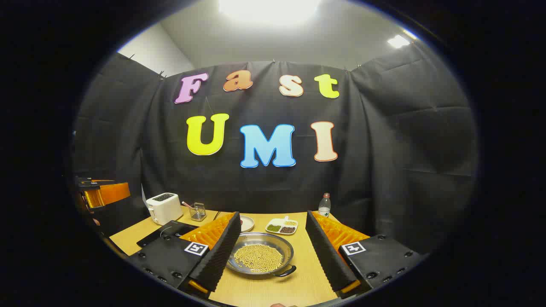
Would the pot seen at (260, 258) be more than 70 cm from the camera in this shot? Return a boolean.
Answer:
False
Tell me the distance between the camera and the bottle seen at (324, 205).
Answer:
Approx. 62.2 cm.
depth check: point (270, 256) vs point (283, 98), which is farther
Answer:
Point (283, 98).
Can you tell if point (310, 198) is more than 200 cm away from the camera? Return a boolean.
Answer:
False
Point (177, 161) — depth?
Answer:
Approx. 81.5 cm.
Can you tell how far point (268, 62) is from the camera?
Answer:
Approx. 90.2 cm.
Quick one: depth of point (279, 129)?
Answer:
Approx. 88.7 cm.
